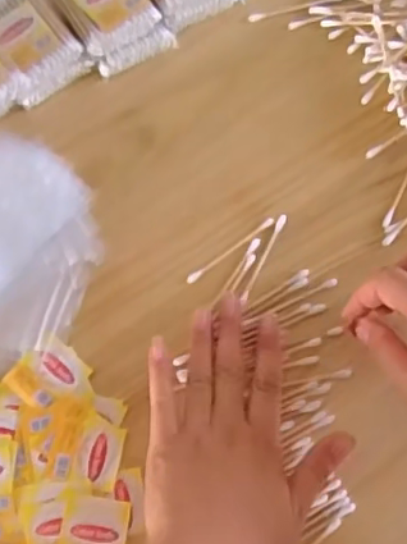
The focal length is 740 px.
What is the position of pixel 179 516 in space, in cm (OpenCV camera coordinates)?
(-1.2, 12.9, 38.8)

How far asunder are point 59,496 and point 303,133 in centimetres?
28.9

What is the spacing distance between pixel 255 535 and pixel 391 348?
129mm

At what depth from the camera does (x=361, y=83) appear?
51.8cm

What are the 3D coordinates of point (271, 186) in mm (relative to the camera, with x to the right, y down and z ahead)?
(47, -58, 510)

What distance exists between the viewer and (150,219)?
1.654 feet

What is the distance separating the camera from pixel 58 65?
51.5cm

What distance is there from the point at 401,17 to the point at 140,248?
9.58 inches

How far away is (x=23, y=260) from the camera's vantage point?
490 mm

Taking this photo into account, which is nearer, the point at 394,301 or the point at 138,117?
the point at 394,301

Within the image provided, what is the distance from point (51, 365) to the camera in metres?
0.476

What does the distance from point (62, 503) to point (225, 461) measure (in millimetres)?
111

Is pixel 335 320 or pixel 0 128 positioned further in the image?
pixel 0 128

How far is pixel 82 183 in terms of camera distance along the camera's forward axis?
507mm

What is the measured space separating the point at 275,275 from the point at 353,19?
0.652 feet

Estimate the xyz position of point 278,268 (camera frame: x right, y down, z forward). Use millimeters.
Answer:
(50, -2, 492)

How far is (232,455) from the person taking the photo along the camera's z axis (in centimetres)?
41.7

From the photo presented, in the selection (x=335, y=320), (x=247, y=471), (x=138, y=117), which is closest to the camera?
(x=247, y=471)

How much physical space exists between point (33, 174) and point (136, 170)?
0.069 m

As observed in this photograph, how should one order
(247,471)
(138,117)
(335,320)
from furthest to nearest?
1. (138,117)
2. (335,320)
3. (247,471)

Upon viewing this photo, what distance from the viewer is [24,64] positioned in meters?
0.507

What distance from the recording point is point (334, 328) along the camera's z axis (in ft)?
1.566

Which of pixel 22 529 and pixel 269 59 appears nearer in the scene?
pixel 22 529
